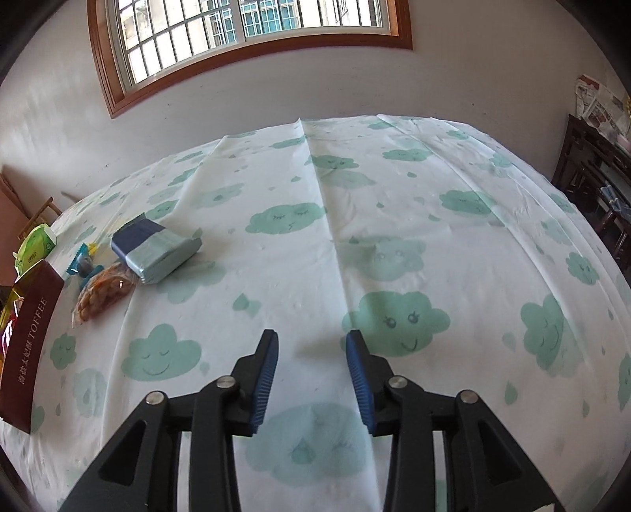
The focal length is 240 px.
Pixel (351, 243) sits 18 cm from the camera.
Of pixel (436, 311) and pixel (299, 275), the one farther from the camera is pixel (299, 275).
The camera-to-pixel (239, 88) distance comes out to 82 cm.
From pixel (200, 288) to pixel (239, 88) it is 108 cm.
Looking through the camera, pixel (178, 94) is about 78 cm away.
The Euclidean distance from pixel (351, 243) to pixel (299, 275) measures 5 cm.
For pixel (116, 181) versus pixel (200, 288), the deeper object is pixel (116, 181).
